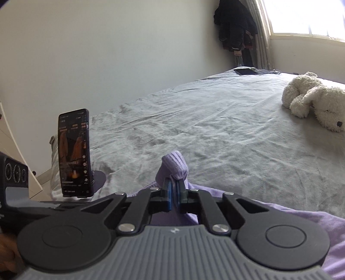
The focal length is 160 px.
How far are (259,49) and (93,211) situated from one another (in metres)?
2.628

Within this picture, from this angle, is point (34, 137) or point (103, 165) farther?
point (34, 137)

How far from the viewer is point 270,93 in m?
0.589

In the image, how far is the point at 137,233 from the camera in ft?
0.177

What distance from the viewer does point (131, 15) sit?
1197 mm

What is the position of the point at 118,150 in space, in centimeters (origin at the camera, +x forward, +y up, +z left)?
(40.7, -2.0, 14.4)

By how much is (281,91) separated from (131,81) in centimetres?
129.2

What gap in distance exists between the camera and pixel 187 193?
10.4 centimetres

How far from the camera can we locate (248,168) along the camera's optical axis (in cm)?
24.2

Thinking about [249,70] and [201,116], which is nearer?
[201,116]

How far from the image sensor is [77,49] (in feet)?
3.376

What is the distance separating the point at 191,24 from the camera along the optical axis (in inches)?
64.92

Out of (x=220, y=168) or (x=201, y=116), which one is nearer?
(x=220, y=168)

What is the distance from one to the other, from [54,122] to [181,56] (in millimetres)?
1516

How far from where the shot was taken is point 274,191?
188mm

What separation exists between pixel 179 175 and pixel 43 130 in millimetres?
1458

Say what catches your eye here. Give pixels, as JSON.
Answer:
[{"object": "lilac garment", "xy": [318, 219]}, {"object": "plush dog", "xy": [314, 100]}]

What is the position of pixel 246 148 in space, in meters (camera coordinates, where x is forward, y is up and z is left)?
(0.288, -0.011, -0.140)
